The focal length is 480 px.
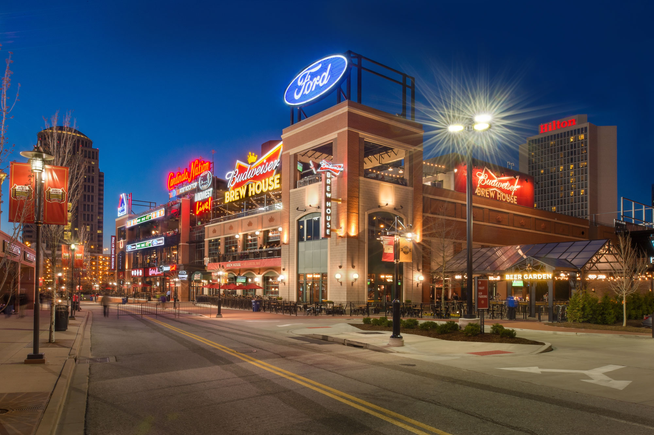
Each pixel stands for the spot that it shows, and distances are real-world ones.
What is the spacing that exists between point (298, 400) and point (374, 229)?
33098 millimetres

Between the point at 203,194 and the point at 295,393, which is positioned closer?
the point at 295,393

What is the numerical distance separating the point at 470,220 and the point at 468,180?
59.8 inches

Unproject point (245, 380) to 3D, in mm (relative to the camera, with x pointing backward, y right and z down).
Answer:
(-10648, -1803, 3612)

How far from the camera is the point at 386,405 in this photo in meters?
8.45

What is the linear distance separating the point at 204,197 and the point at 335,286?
35101 mm

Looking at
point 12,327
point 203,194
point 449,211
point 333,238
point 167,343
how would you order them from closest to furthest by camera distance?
point 167,343
point 12,327
point 333,238
point 449,211
point 203,194

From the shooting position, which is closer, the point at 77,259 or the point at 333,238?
the point at 333,238

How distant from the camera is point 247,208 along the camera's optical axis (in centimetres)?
6438

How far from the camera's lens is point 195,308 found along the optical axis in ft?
155

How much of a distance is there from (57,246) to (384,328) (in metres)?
16.0

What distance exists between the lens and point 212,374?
11469mm

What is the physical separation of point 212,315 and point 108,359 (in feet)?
72.6

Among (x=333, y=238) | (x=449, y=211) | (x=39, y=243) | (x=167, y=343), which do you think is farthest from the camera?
(x=449, y=211)

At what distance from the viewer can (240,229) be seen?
186 ft

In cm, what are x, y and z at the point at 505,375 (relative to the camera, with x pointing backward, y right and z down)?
(-1131, 421, 373)

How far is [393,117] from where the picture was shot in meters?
43.2

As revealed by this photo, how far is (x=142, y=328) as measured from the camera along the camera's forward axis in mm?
24531

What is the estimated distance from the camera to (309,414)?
784 cm

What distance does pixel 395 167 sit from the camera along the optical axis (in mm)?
50531

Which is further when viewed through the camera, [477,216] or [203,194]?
[203,194]

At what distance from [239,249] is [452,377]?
48020mm

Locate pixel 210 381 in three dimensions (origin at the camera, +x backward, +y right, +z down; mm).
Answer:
(-10625, -2573, 3626)
